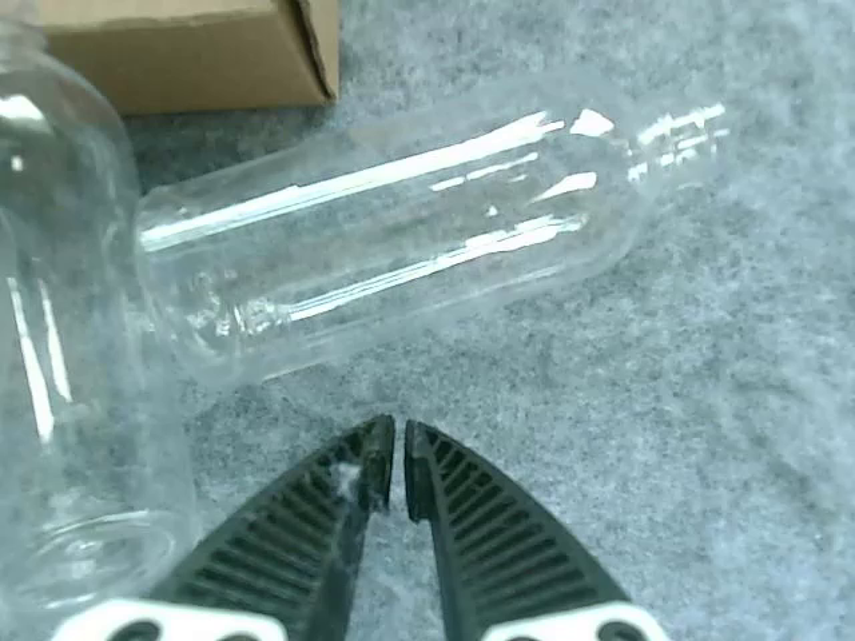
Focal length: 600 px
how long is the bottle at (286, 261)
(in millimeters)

Roughly 141 millimeters.

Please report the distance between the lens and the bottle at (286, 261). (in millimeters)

Roughly 143 millimeters.

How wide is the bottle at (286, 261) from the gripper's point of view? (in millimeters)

Roughly 49 millimeters.

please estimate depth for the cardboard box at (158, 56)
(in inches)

Roughly 4.7 inches.

